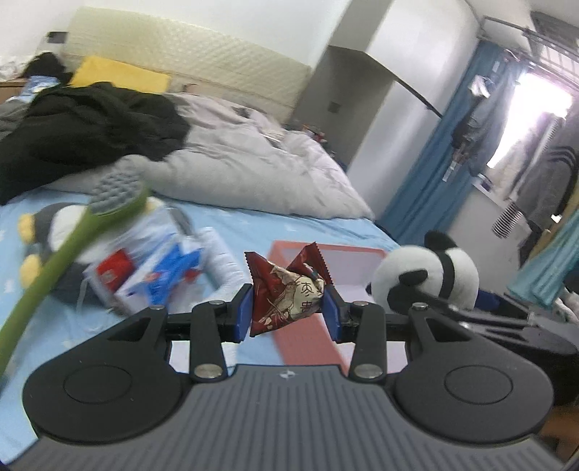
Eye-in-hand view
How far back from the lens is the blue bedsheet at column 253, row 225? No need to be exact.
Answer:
~718 mm
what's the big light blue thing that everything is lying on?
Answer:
a bedsheet
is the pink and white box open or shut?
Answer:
the box is open.
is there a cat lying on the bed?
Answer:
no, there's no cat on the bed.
